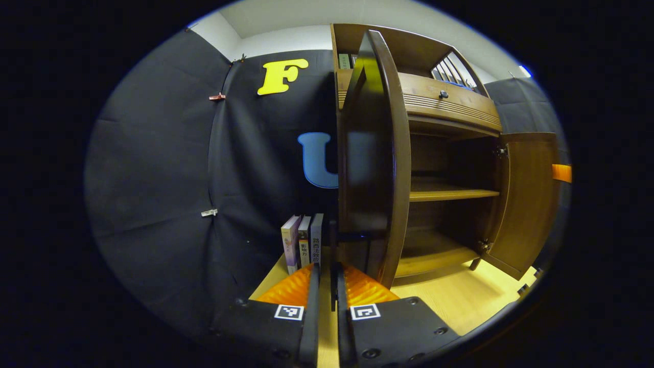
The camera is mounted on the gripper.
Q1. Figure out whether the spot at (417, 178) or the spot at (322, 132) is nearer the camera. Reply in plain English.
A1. Comparing the spot at (322, 132) and the spot at (417, 178), the smaller distance from the camera belongs to the spot at (417, 178).

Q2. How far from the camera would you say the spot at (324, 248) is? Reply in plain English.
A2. The camera is separated from the spot at (324, 248) by 573mm.

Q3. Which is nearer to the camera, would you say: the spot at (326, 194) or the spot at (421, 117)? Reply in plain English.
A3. Between the spot at (326, 194) and the spot at (421, 117), the lens is nearest to the spot at (421, 117).

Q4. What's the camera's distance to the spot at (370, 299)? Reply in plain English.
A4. Seen from the camera, the spot at (370, 299) lies at a depth of 71mm.

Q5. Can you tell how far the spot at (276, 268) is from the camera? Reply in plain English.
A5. In this image, the depth of the spot at (276, 268) is roughly 607mm.

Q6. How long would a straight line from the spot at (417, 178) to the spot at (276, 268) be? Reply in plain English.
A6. From the spot at (417, 178) to the spot at (276, 268) it is 773mm.

